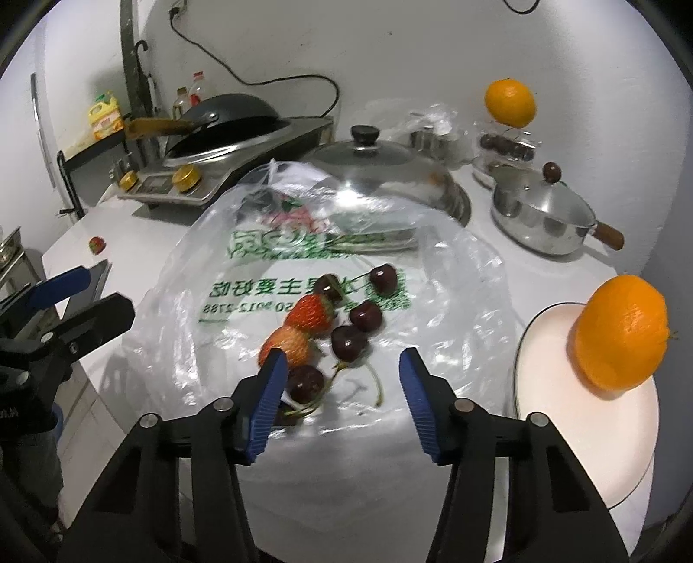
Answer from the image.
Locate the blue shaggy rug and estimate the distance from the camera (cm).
blue shaggy rug not visible

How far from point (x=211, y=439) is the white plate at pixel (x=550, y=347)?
approx. 24 centimetres

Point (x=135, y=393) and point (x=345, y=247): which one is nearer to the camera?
point (x=135, y=393)

